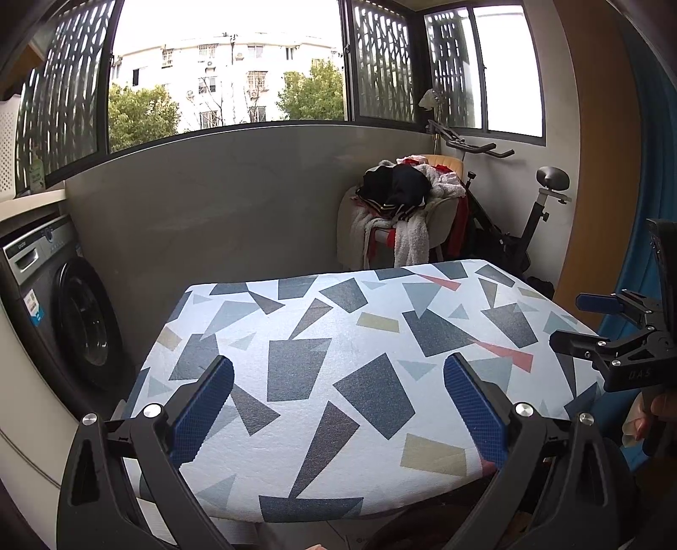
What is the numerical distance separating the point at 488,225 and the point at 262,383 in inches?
58.00

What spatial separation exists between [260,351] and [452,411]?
0.339 meters

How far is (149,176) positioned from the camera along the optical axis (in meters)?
0.807

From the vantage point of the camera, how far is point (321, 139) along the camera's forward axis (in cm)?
121.6

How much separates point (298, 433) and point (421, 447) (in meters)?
0.160

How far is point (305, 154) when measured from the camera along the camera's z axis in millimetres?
1203

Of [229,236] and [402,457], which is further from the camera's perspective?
[229,236]

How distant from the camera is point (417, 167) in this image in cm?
119.2

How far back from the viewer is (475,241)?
1.396 metres

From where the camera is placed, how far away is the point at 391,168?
1281 mm

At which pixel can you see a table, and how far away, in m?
(339, 339), 0.476 m

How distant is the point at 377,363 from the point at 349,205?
3.558 feet

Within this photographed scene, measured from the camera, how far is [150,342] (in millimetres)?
1036

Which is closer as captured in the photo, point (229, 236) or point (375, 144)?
point (229, 236)

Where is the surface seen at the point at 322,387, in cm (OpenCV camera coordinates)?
(-2.1, 16.2, 37.3)

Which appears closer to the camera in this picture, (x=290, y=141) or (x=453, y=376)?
(x=453, y=376)

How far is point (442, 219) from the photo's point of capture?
1147 millimetres

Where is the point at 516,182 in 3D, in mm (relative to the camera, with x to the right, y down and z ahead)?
(1139, -631, 1278)
